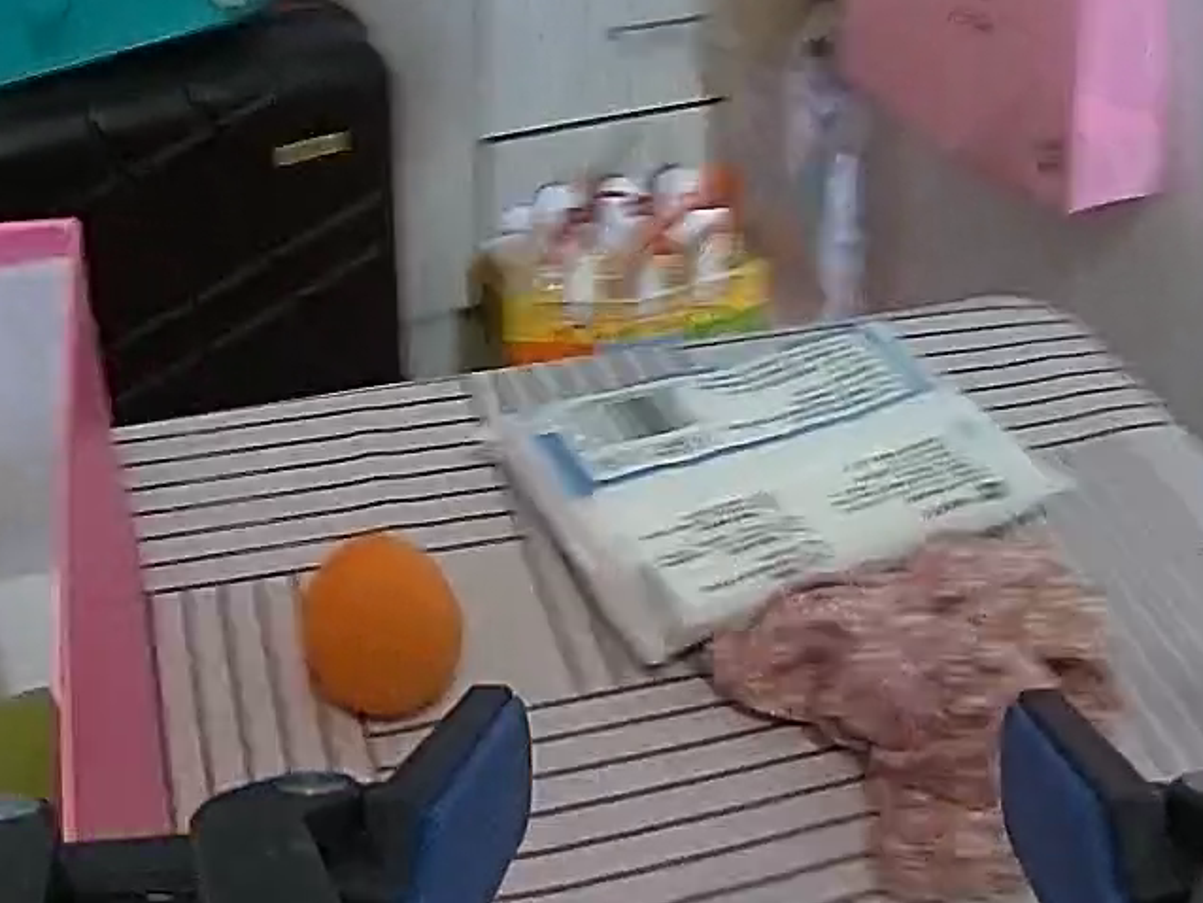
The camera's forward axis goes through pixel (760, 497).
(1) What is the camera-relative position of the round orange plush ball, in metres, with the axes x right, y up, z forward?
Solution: (-0.087, -0.052, 0.322)
